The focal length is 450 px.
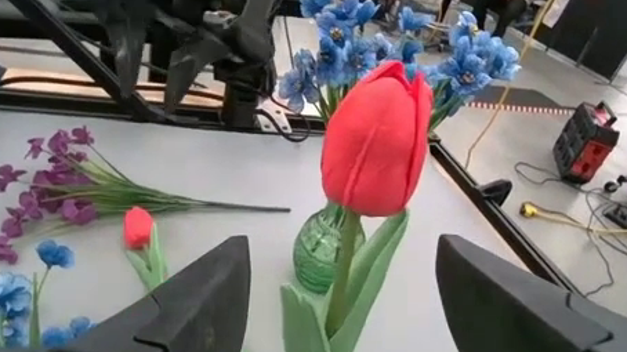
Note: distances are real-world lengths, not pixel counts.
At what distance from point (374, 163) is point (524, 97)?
4.616 meters

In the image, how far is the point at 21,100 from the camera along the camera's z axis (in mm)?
637

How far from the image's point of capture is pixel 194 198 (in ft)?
1.874

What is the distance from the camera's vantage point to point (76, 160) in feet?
1.797

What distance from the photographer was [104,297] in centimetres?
42.1

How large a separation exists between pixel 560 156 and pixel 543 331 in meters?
3.627

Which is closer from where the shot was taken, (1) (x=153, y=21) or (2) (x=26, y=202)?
(1) (x=153, y=21)

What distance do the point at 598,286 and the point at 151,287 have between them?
7.677 feet

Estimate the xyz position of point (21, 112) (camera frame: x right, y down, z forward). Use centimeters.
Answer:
(-40.9, -8.9, 61.2)

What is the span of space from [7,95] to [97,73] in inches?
5.96

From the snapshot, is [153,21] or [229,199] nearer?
[153,21]

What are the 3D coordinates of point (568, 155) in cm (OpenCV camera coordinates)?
(176.5, -14.3, 312.1)

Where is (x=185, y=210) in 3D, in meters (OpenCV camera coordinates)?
(-0.159, 0.043, 0.551)

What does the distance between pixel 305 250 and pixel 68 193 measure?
0.276 meters

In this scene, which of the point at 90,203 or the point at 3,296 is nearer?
the point at 3,296

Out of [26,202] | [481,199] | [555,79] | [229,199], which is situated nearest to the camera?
[26,202]

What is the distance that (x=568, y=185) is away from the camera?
2.977 metres

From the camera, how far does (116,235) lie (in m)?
0.490

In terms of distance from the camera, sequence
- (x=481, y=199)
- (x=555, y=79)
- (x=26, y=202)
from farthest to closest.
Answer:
(x=555, y=79) > (x=481, y=199) > (x=26, y=202)

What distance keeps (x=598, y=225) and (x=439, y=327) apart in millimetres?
2644

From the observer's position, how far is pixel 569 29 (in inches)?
212.90

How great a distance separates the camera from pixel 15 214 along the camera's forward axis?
45.6cm

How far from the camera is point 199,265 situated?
85mm
